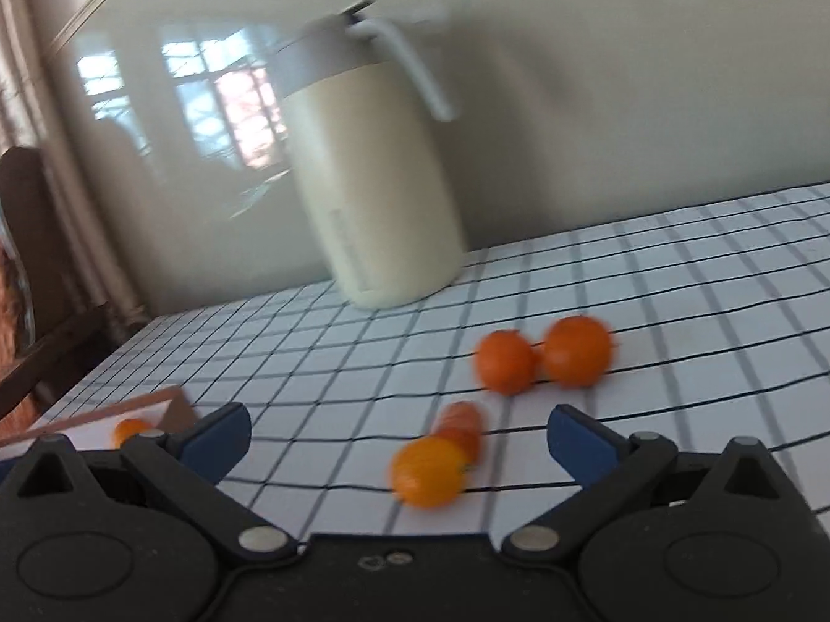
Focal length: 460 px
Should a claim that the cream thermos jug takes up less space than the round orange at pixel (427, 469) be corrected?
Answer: yes
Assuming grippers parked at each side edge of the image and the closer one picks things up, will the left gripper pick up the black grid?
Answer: no
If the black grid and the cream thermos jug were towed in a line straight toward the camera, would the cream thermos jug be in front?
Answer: no
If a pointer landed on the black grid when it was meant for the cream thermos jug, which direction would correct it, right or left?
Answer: left
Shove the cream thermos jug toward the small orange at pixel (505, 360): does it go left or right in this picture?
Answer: right
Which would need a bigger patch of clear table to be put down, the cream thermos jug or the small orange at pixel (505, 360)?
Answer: the cream thermos jug
